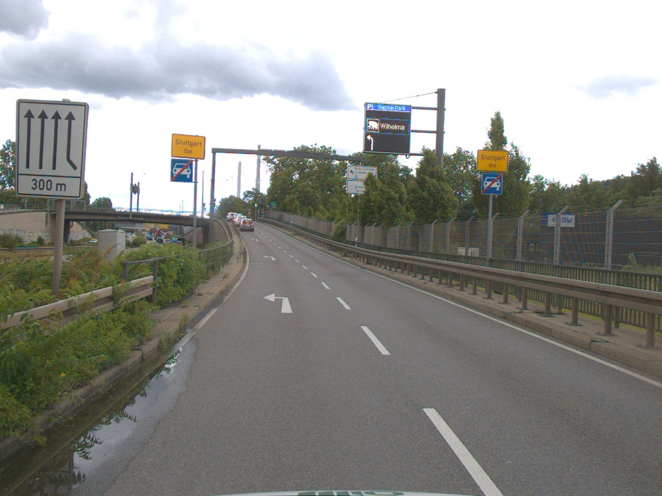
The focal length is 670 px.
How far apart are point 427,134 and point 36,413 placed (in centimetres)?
3039

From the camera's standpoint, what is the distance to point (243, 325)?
40.3 ft

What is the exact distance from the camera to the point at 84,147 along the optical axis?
37.0 ft

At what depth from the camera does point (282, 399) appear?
6788 mm

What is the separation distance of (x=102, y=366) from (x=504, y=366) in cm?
503

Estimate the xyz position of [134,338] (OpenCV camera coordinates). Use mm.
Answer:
(-2574, 1124, 8685)

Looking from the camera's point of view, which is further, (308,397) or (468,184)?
(468,184)

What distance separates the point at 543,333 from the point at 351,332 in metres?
3.55

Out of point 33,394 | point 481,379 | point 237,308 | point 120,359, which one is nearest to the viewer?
point 33,394

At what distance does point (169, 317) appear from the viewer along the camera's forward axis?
12.2 m

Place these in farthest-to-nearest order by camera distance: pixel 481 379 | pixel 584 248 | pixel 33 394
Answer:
pixel 584 248
pixel 481 379
pixel 33 394

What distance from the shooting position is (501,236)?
2235cm

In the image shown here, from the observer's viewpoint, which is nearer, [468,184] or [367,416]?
[367,416]

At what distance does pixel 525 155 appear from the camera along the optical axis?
22.3 m

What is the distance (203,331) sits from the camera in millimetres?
11510

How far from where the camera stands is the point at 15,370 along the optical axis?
5.38m

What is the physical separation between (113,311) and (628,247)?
9247 millimetres

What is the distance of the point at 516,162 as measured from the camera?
71.9 ft

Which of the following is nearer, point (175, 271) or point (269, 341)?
point (269, 341)

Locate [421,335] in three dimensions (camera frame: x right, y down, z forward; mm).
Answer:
(1526, 1417, 11345)

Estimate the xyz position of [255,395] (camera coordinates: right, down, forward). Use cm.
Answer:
(-77, 145, 686)

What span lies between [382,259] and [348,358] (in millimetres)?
29185

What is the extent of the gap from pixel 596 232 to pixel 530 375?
22.0 ft
